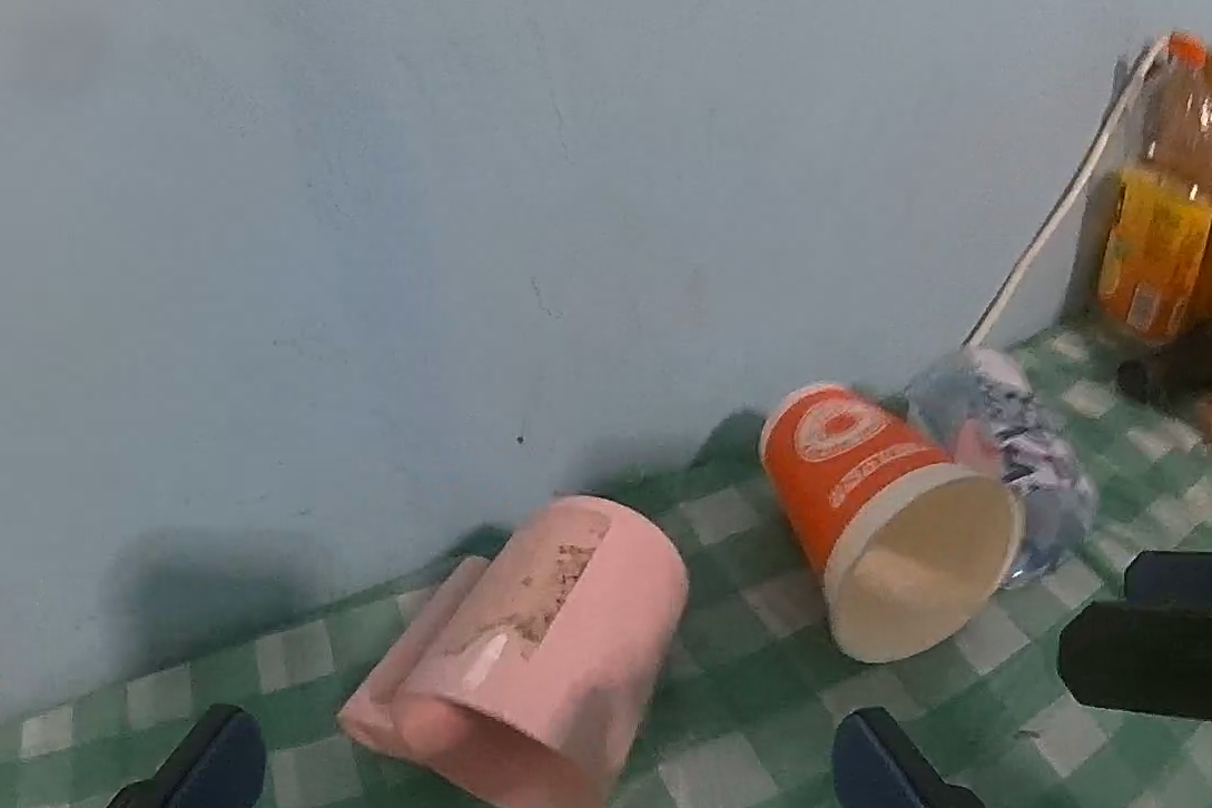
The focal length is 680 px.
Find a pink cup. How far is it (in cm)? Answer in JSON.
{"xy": [520, 681], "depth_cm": 18.3}
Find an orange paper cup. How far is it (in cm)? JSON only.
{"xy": [909, 540], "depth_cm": 26.8}
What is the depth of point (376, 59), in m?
0.18
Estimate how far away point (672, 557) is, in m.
0.24
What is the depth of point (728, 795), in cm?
22.0
